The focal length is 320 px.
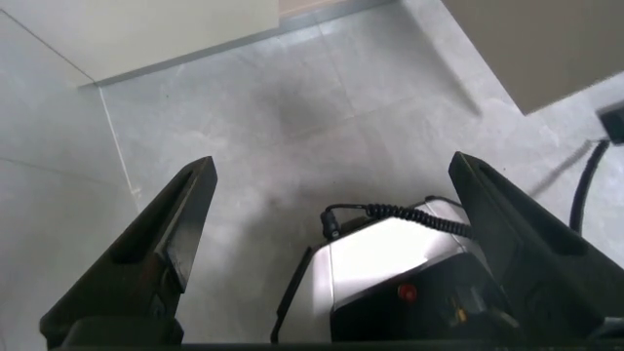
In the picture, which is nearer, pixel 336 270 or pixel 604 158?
pixel 336 270

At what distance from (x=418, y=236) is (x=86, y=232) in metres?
0.513

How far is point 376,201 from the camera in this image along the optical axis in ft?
2.480

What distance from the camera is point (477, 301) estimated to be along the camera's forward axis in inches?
19.38

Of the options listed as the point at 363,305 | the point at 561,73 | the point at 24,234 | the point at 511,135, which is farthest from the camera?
the point at 511,135

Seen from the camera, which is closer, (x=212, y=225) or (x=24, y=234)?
(x=24, y=234)

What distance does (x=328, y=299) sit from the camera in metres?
0.485

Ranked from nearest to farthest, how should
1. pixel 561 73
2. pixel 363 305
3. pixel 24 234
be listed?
1. pixel 24 234
2. pixel 363 305
3. pixel 561 73

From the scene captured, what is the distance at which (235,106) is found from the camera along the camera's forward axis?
71.9 centimetres

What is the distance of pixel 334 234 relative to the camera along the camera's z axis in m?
0.519

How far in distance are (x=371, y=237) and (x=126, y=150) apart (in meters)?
0.545

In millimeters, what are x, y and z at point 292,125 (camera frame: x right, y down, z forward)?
(-42, -124, 740)

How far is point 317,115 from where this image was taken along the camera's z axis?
2.462ft

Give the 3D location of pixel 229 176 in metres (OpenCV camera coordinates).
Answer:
(-0.179, -0.004, 0.709)

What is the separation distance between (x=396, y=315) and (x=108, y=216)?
512 mm

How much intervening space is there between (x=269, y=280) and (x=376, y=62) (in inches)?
22.73

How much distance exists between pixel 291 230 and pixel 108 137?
42.9 cm

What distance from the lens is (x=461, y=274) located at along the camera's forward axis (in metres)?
0.505

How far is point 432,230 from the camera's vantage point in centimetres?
50.9

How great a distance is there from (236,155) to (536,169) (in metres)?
0.776

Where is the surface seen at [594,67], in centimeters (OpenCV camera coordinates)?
(50.3, -19.6, 55.6)

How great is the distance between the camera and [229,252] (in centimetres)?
70.0

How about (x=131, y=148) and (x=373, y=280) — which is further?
(x=131, y=148)
